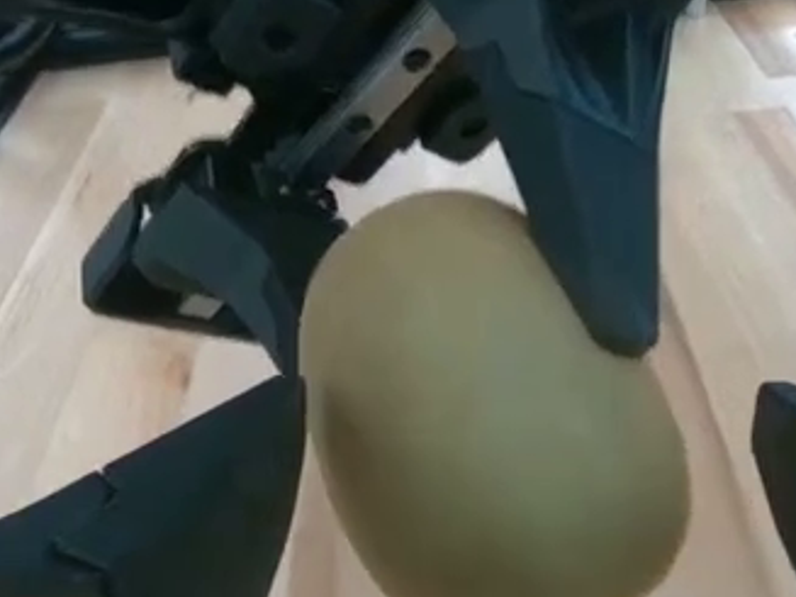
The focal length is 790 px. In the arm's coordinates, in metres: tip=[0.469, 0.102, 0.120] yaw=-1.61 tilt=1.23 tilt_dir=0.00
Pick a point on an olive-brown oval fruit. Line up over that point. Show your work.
Olive-brown oval fruit: pixel (495, 437)
Going straight down, the gripper lands at: (548, 406)
Error right in the image ≈ -0.008 m
Error up in the image ≈ -0.012 m
Image right, in the arm's axes = (cos(yaw), sin(yaw)) = (cos(-1.61), sin(-1.61)) = (-0.039, -0.999)
Image up, in the arm's axes = (-sin(yaw), cos(yaw)) = (0.999, -0.039)
Move = error right * image right + error up * image up = -0.008 * (-0.039, -0.999) + (-0.012) * (0.999, -0.039) = (-0.012, 0.008) m
Goal = tip + move = (0.469, 0.102) + (-0.012, 0.008) = (0.457, 0.110) m
Length of the move = sqrt((-0.012)^2 + 0.008^2) = 0.014 m
Lined up before moving (within 0.02 m)? 0.014 < 0.02, so yes
